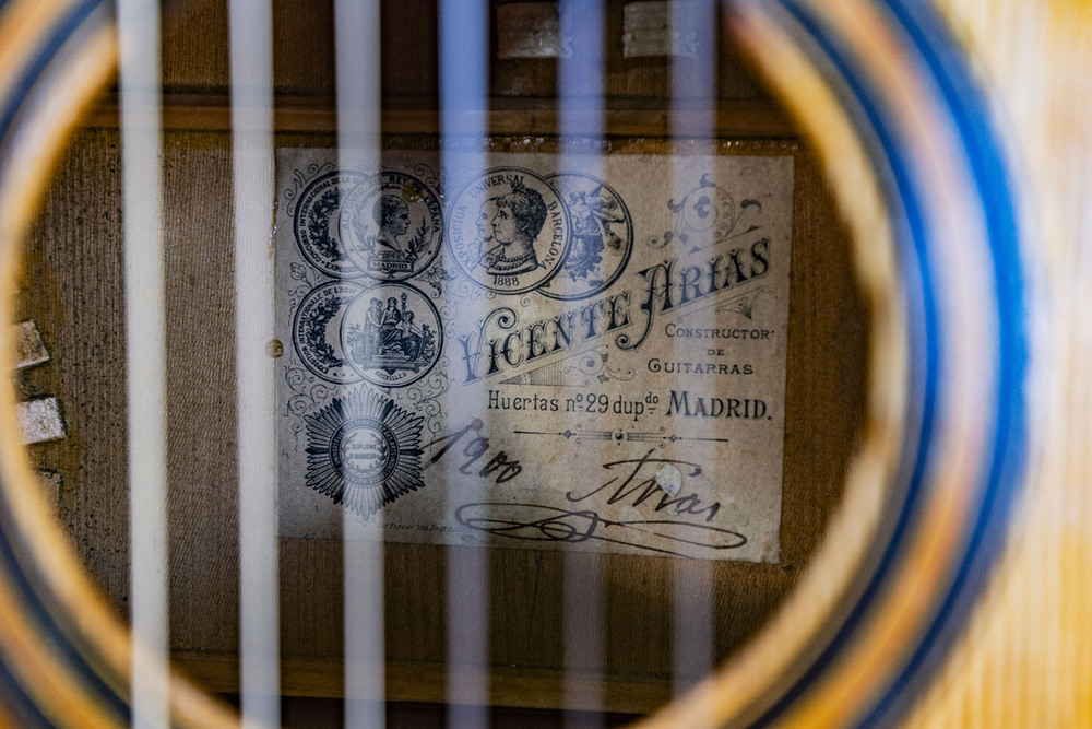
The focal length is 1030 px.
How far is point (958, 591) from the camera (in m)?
0.12
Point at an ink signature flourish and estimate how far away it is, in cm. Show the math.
Position in the image: (593, 528)
Edges: (455, 515), (746, 541)
Size in the image = √((746 − 455)² + (541 − 515)²) = 292 px
Actual size ≈ 3.8 cm
Distance from the camera = focal length × actual size / size in the image = 1030 × 3.8 / 292 = 13.4 cm
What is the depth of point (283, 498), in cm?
13.8
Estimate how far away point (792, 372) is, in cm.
13.3
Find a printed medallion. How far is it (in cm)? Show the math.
Position in the image: (364, 450)
Edges: (329, 404), (396, 497)
Size in the image = √((396 − 329)² + (497 − 404)²) = 115 px
Actual size ≈ 1.5 cm
Distance from the camera = focal length × actual size / size in the image = 1030 × 1.5 / 115 = 13.4 cm
